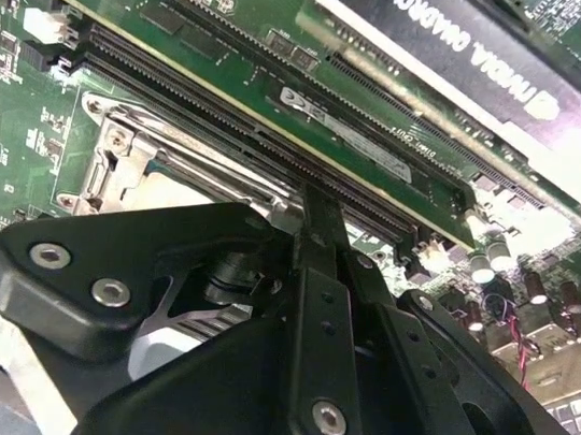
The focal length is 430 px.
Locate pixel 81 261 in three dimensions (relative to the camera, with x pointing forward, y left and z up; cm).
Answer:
(7.5, 3.7, -0.8)

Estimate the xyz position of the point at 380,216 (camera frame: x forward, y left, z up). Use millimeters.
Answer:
(170, -36, 0)

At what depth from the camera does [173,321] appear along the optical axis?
0.10m

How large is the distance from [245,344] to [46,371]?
0.109ft

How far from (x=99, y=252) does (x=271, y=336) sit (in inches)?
1.45

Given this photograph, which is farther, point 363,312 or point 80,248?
point 363,312

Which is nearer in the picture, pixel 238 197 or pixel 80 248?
pixel 80 248

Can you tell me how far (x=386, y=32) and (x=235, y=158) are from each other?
10.7 centimetres

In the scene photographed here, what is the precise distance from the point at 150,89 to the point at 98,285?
0.300 ft

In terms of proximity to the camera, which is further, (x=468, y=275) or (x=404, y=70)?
(x=468, y=275)

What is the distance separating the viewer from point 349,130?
13.3cm

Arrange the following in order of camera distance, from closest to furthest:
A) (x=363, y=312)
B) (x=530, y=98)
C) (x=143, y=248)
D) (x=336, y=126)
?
(x=530, y=98) → (x=143, y=248) → (x=363, y=312) → (x=336, y=126)

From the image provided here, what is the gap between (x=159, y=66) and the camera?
0.14 metres

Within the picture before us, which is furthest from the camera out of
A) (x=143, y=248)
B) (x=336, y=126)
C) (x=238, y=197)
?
(x=238, y=197)

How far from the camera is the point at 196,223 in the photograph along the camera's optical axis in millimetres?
104

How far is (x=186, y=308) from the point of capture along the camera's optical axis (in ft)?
0.35

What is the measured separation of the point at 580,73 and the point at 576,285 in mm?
146

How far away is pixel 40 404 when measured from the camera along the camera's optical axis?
2.66 inches

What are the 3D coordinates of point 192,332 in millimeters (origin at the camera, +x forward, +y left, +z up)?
(246, 58, -67)

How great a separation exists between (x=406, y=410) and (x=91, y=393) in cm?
5.4

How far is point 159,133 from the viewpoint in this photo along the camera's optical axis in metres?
0.16

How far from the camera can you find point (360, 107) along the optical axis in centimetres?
14.2

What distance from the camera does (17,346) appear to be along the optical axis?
0.07 metres
